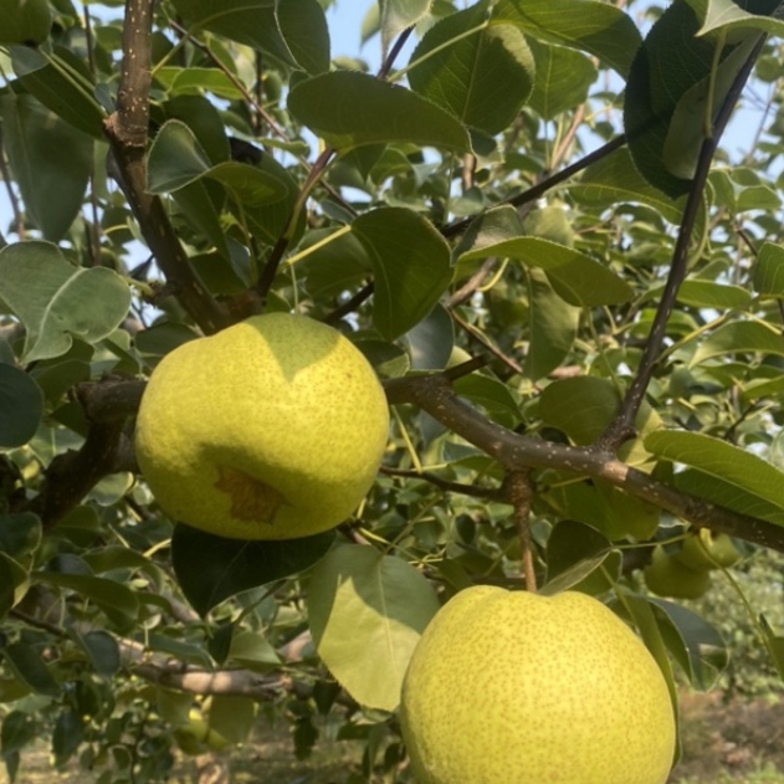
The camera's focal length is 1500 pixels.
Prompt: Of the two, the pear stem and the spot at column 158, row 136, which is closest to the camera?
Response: The spot at column 158, row 136.

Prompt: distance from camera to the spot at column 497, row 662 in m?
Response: 0.509 metres.

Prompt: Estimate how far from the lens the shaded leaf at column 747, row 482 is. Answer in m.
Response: 0.520 metres.

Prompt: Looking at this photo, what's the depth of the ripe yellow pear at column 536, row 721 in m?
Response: 0.498 metres.

